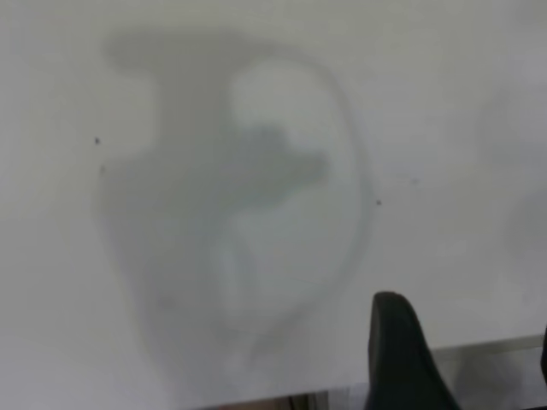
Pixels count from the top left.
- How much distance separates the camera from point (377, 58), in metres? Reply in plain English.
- The distance between the lens and point (377, 58) is 0.386 m.
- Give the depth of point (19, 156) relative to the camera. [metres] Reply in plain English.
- Point (19, 156) lies at roughly 0.377 m from the camera.
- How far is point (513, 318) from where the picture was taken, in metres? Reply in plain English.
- From the lens, point (513, 318) is about 0.452 m away.
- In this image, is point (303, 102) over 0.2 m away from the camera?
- yes
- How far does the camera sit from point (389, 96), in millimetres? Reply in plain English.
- The distance from the camera to point (389, 96) is 394 mm.
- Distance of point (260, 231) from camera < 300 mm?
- no
